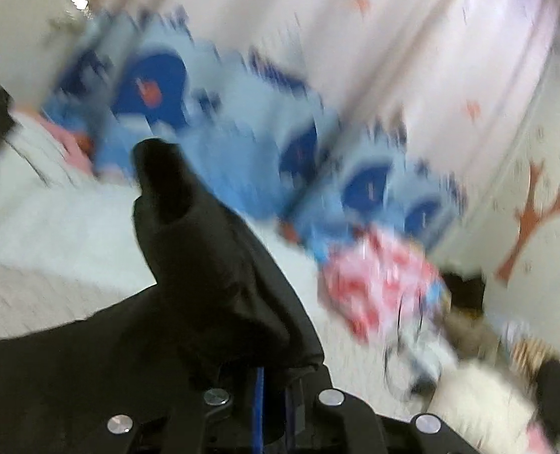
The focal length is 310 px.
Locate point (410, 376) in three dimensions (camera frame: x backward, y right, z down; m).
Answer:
(-0.711, 0.360, 0.395)

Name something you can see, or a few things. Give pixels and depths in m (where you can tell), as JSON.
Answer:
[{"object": "brown tree sticker", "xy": [529, 222], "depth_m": 1.237}, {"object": "black padded jacket", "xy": [213, 278]}]

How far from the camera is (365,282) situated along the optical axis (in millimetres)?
810

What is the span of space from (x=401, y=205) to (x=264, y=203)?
567 mm

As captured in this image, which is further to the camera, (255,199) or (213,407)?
(255,199)

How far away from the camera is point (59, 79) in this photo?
658 mm

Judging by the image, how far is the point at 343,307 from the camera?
2.581 feet

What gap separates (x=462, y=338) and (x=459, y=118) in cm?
87.3

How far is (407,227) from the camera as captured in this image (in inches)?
49.71

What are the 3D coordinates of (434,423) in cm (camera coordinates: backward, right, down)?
(-5.9, 4.0, 4.8)

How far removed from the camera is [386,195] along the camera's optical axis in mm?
1066

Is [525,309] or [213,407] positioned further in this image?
[525,309]

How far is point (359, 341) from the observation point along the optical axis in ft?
2.440

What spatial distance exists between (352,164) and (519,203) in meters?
1.133

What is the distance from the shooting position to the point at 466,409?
48.2cm

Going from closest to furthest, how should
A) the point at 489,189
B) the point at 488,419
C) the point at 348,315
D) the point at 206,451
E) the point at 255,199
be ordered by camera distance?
the point at 206,451
the point at 488,419
the point at 348,315
the point at 255,199
the point at 489,189

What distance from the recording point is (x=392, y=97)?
0.916 metres

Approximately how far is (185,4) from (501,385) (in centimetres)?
132.2
